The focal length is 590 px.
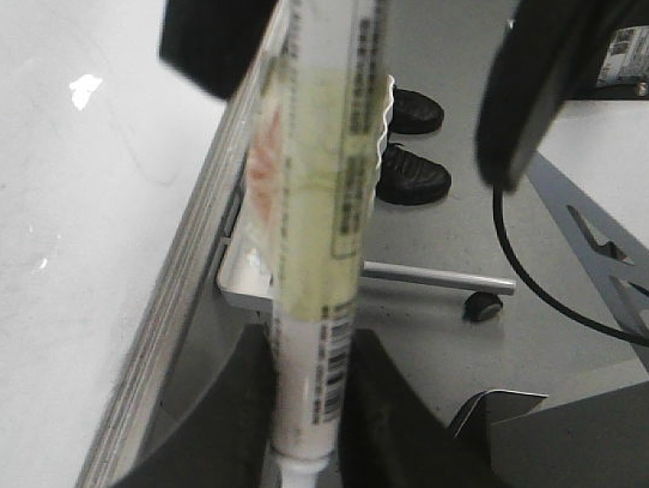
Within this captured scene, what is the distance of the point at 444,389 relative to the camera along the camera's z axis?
1.077m

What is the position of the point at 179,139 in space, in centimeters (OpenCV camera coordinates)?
(-7.0, -5.0, 28.1)

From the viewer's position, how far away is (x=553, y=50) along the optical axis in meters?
0.086

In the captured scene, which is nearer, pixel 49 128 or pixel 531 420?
pixel 49 128

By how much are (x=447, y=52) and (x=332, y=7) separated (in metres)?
1.579

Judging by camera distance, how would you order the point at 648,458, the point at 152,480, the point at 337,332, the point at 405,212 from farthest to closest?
1. the point at 405,212
2. the point at 648,458
3. the point at 337,332
4. the point at 152,480

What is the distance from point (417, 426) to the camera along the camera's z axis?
82 millimetres

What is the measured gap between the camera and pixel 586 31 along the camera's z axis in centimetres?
9.0

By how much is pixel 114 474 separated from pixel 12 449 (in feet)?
0.120

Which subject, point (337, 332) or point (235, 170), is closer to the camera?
point (337, 332)

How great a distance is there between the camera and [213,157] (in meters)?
0.290

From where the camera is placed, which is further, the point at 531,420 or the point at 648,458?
the point at 531,420

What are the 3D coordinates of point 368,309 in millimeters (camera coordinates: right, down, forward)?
(85, 128, 1165)

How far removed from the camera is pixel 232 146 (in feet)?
0.972

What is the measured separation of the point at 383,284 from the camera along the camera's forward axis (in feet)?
3.902

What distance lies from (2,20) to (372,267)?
0.976 metres

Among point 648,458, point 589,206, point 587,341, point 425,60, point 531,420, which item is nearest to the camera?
point 589,206

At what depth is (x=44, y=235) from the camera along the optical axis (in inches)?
9.04

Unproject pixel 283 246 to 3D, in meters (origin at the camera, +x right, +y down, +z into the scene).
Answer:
(-0.007, 0.000, 0.102)

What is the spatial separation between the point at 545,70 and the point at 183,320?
0.654 feet

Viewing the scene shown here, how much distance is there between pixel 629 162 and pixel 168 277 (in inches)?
12.49

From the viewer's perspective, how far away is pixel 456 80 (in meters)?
1.496

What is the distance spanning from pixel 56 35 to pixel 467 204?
44.38 inches
